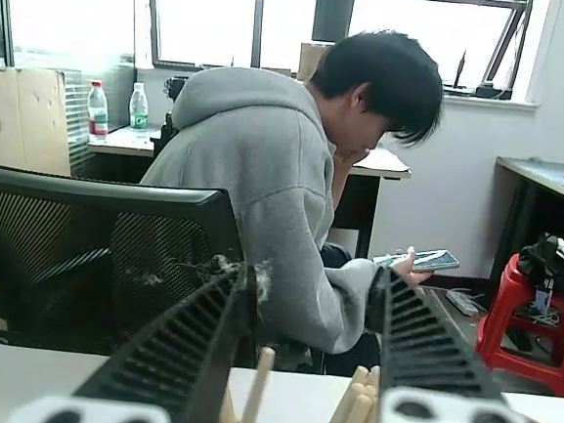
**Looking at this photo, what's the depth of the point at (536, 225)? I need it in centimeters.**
About 192.9 cm

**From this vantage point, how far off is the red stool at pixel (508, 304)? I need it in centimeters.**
About 158.8 cm

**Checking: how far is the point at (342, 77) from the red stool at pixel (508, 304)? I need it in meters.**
About 1.215 m

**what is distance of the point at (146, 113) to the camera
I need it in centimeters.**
About 197.2 cm

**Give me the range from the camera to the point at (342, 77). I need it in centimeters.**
About 78.1 cm

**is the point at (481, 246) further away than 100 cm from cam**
Yes

